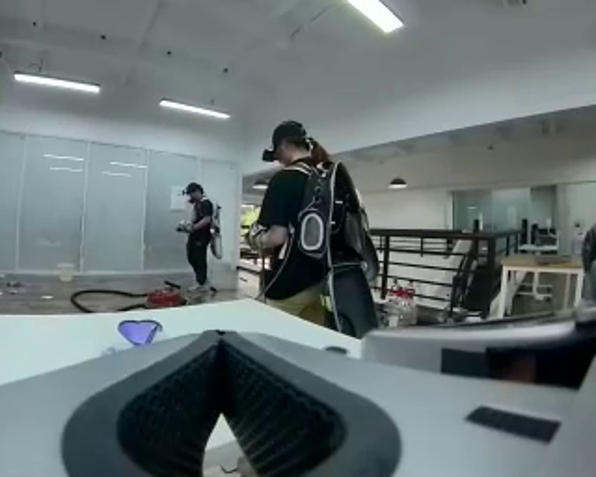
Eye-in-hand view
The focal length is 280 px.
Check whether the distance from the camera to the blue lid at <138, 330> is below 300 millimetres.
no

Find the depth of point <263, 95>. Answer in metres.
roughly 4.793 metres

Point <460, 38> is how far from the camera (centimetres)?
roughly 274.7 centimetres

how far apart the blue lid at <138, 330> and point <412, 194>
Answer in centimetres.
roughly 648.4 centimetres

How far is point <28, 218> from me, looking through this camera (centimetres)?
roughly 301.3 centimetres

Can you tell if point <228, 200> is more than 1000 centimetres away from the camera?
no

